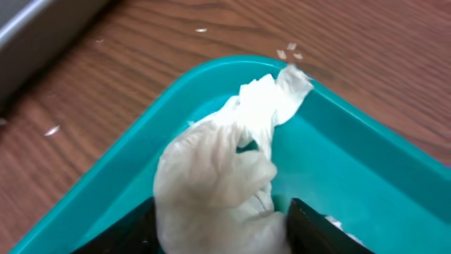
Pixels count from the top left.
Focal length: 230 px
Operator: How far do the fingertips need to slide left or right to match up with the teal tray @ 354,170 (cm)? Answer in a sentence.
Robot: Seen from the wrist camera, the teal tray @ 354,170 is offset from the fingertips by 6.7 centimeters right.
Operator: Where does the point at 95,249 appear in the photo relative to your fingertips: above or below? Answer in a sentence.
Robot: In the photo, the point at 95,249 is below the fingertips.
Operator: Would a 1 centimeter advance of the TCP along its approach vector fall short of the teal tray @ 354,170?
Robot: Yes
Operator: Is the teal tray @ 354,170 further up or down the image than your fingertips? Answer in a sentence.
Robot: In the image, the teal tray @ 354,170 appears further up.
